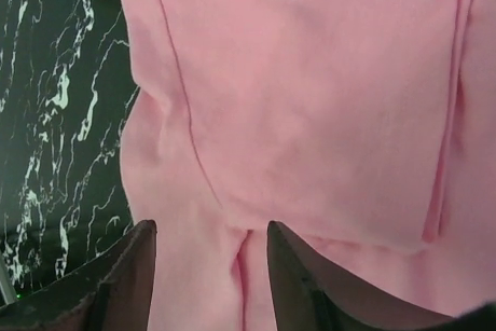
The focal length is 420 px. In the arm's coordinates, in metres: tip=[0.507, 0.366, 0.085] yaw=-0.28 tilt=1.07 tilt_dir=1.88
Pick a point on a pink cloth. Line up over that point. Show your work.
Pink cloth: pixel (344, 68)
Going straight down, the gripper lands at: (307, 207)
Error right in the picture ≈ 0.018 m
Error up in the picture ≈ 0.059 m
Picture right, in the arm's axes = (cos(yaw), sin(yaw)) = (cos(-0.28), sin(-0.28)) = (0.961, -0.276)
Picture up, in the arm's axes = (-sin(yaw), cos(yaw)) = (0.276, 0.961)
Move = error right × picture right + error up × picture up = 0.018 × (0.961, -0.276) + 0.059 × (0.276, 0.961) = (0.034, 0.052) m
New position = tip + move = (0.507, 0.366) + (0.034, 0.052) = (0.541, 0.418) m
Distance to move = √(0.034² + 0.052²) = 0.062 m
Lined up before moving (within 0.02 m)? 0.062 ≥ 0.02, so no
